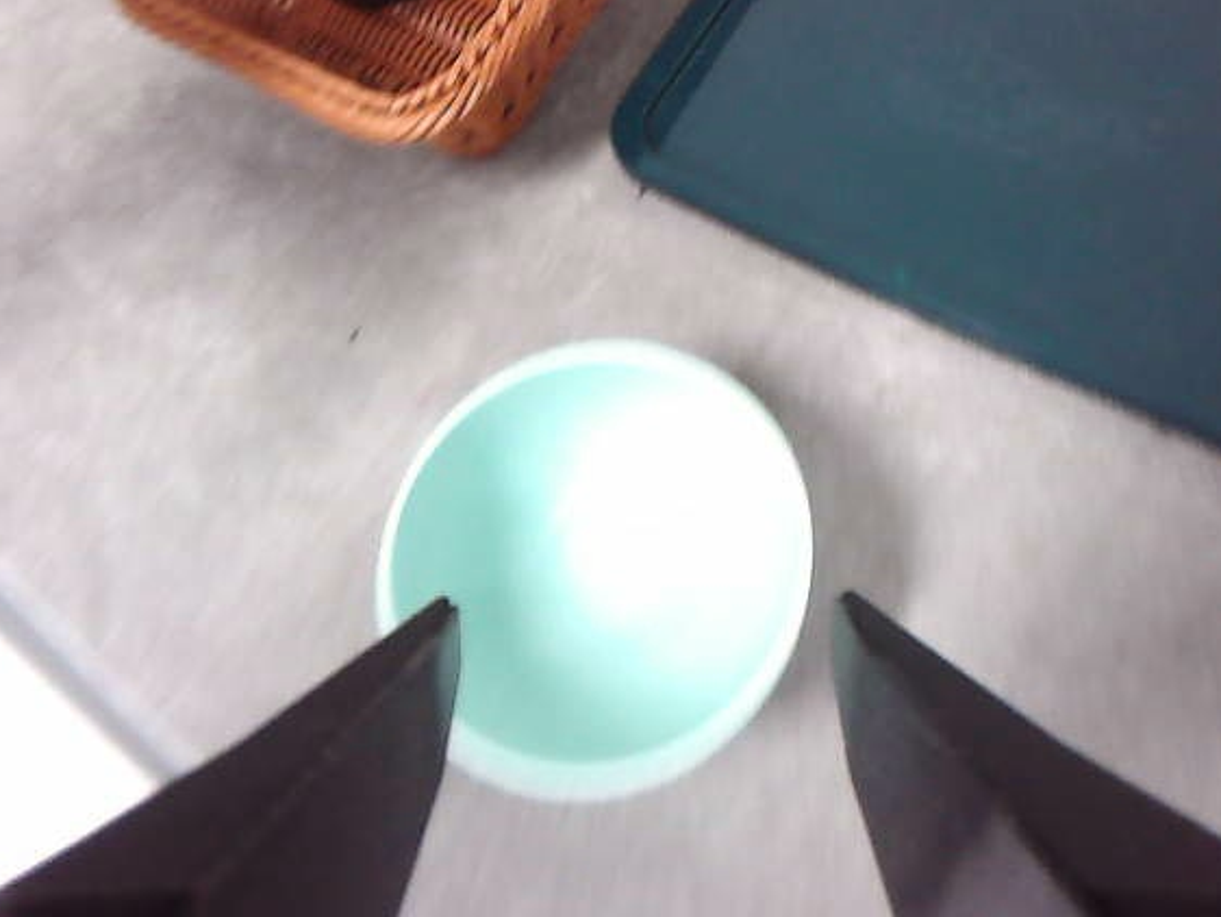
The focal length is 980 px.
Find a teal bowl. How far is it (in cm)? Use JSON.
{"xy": [598, 563], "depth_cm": 31.7}
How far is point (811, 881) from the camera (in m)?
0.269
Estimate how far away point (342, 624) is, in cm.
33.1
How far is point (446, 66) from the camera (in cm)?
39.4
